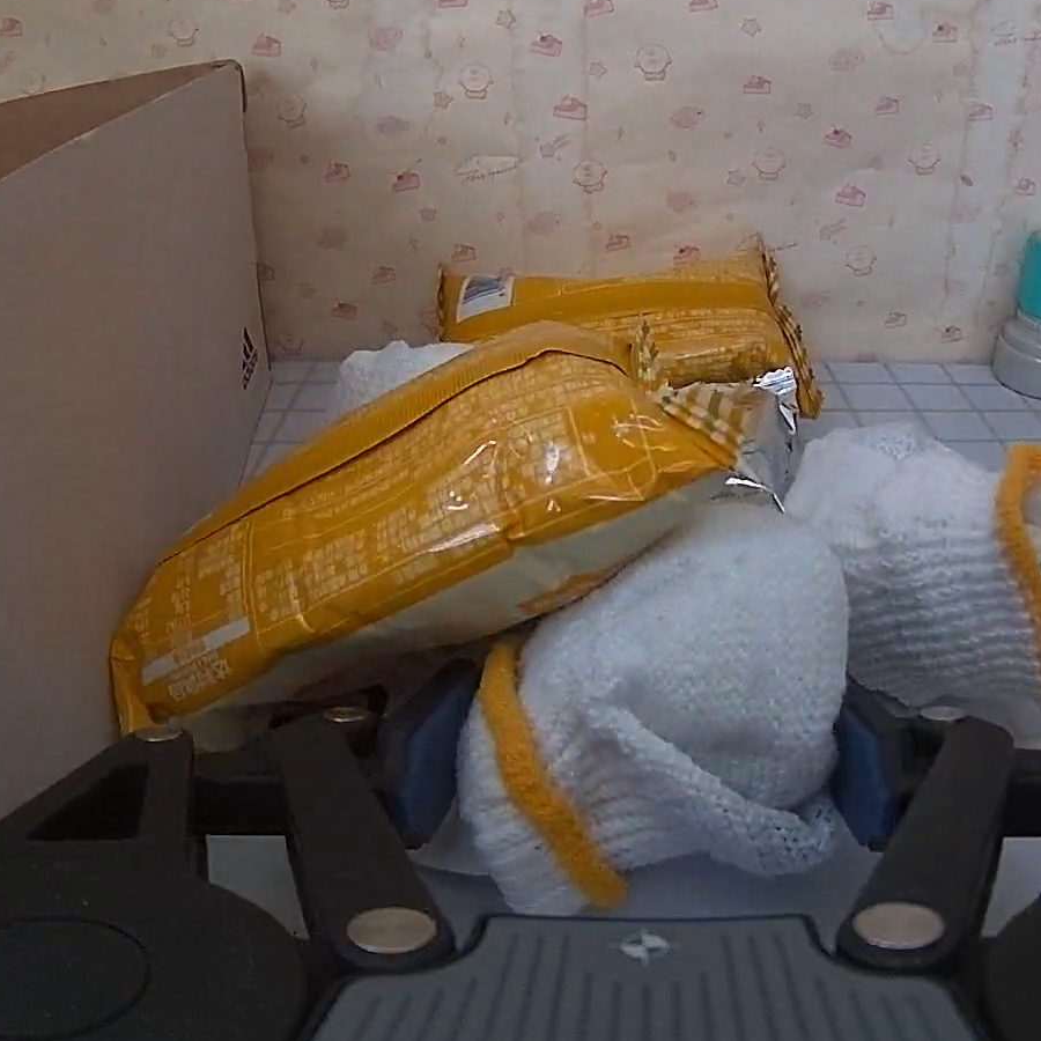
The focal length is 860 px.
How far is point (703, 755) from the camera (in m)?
0.11
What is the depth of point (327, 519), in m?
0.13
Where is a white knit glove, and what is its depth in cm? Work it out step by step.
Position in the image: (677, 706)
Edges: (460, 744), (845, 675)
Size in pixels = √((845 - 460)² + (744 - 675)²) = 391 px
Physical size ≈ 5.5 cm
Depth = focal length × physical size / size in pixels = 860 × 5.5 / 391 = 12.1 cm
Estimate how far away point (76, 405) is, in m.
0.13
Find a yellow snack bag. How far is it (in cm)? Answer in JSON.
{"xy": [423, 532], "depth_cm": 12.5}
